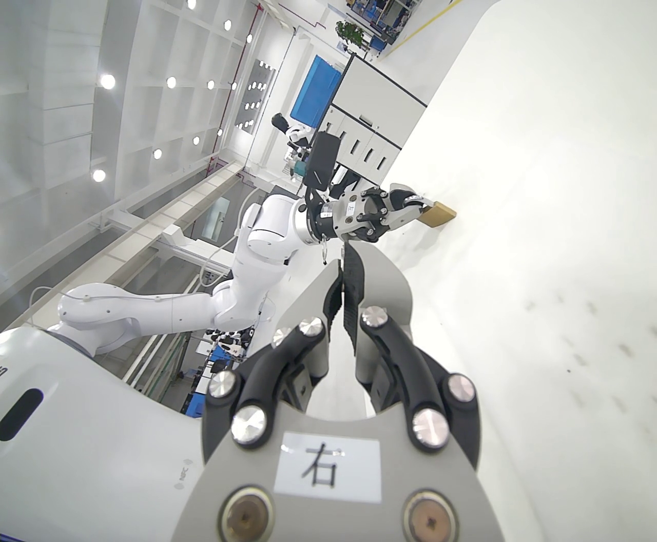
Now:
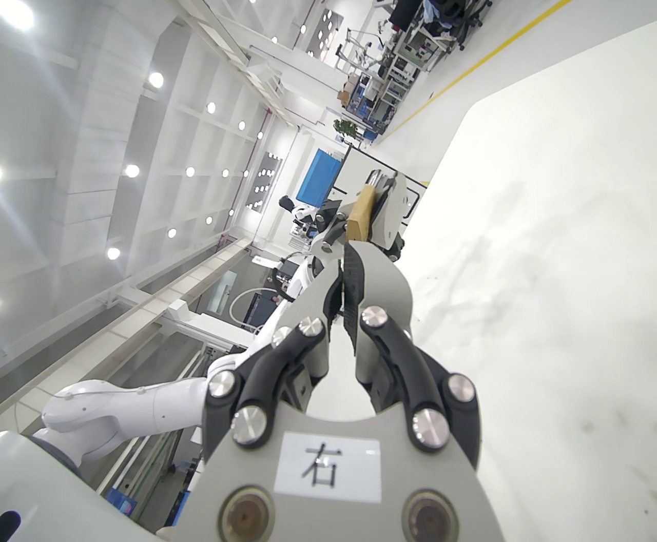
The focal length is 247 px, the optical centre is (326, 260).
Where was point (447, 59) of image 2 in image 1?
out of view
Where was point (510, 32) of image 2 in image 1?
out of view
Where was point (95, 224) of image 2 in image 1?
[75, 143]
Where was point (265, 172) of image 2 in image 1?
[255, 85]
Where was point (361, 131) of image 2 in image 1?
[368, 39]
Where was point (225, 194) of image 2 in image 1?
[211, 110]
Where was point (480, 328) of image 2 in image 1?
[450, 232]
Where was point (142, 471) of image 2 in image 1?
[153, 378]
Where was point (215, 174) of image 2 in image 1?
[200, 86]
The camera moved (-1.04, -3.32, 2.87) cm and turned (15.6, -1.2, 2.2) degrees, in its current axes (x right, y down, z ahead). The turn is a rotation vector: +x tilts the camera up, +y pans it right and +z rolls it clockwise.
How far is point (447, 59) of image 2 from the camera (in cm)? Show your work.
Match in image 1: out of view, so can't triangulate
Depth by eye ≈ 376.8 cm
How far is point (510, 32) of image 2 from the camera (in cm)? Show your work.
Match in image 1: out of view, so can't triangulate
Depth by eye ≈ 210.1 cm
